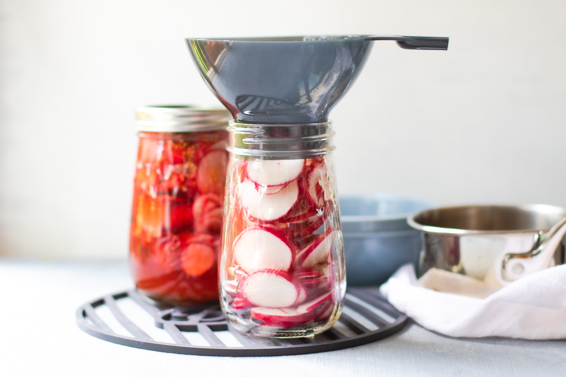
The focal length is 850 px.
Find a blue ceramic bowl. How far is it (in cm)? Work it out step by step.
Pixel: (378, 236)
Edges: (362, 285), (392, 194)
Span in pixels = √((392 − 362)² + (285 − 194)²) = 96 px
Actual span ≈ 9.2 cm
Distance from the camera = focal length × actual span / span in pixels = 850 × 9.2 / 96 = 81.5 cm
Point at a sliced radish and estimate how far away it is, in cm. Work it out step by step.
Pixel: (281, 316)
Edges: (250, 313), (313, 319)
Span in pixels = √((313 − 250)² + (319 − 313)²) = 63 px
Actual span ≈ 4.8 cm
Distance from the camera = focal length × actual span / span in pixels = 850 × 4.8 / 63 = 64.8 cm
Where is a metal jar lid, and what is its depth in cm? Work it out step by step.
Pixel: (181, 118)
Edges: (136, 118), (231, 118)
Span in pixels = 231 − 136 = 95 px
Actual span ≈ 8.1 cm
Distance from the camera = focal length × actual span / span in pixels = 850 × 8.1 / 95 = 72.5 cm
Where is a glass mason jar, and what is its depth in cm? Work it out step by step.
Pixel: (282, 232)
Edges: (280, 125), (283, 336)
Span in pixels = √((283 − 280)² + (336 − 125)²) = 211 px
Actual span ≈ 16.0 cm
Distance from the camera = focal length × actual span / span in pixels = 850 × 16.0 / 211 = 64.5 cm
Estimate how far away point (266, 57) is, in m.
0.61
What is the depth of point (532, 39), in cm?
91.0
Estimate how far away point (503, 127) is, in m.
0.93
